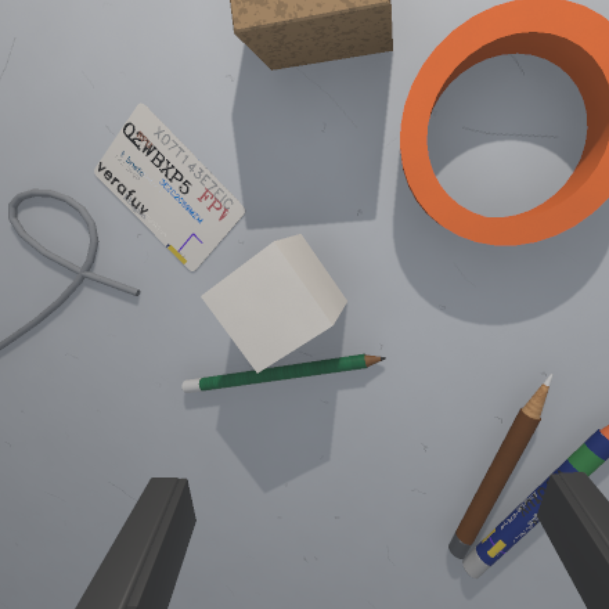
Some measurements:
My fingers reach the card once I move 4.1 inches left, 1.8 inches up and 6.9 inches forward.
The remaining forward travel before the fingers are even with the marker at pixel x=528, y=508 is 3.6 inches.
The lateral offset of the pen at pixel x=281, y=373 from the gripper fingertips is 1.5 inches left.
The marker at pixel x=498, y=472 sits 6.7 inches from the gripper's fingertips.
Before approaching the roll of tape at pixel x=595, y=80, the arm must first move 4.2 inches right and 3.8 inches up.
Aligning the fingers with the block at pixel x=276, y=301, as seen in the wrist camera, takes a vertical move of 0.1 inches up.
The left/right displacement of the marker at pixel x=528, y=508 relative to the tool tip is 4.3 inches right.
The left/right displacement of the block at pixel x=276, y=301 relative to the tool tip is 1.3 inches left.
